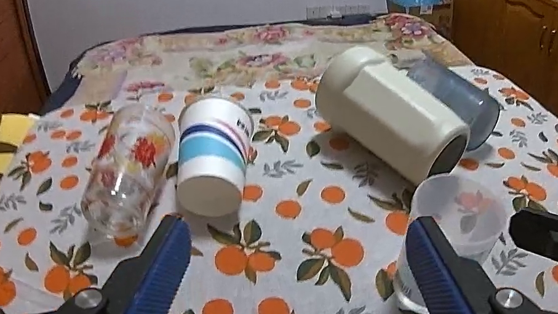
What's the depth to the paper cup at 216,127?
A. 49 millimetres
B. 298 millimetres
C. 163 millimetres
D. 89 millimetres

B. 298 millimetres

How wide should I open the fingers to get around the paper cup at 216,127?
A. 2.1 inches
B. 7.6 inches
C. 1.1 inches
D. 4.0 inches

A. 2.1 inches

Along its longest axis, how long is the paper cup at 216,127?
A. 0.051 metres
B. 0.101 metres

B. 0.101 metres

